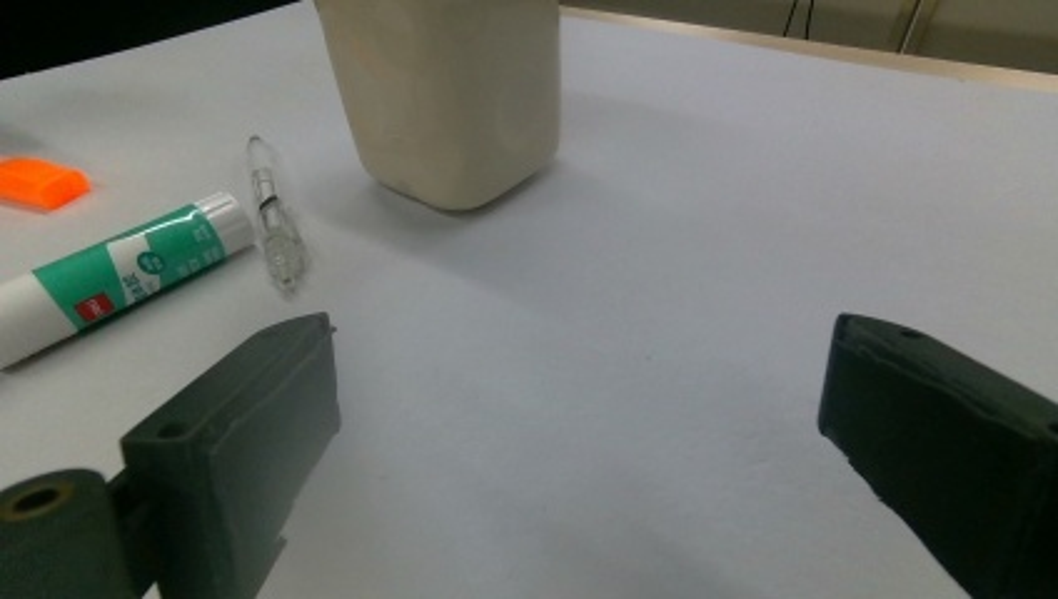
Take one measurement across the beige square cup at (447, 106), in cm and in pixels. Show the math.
Real span: about 9.4 cm
Opposite edges: (345, 106), (560, 106)
Span in the image = 560 - 345 = 215 px
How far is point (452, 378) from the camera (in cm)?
17.5
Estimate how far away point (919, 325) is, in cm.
18.0
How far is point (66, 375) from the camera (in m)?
0.185
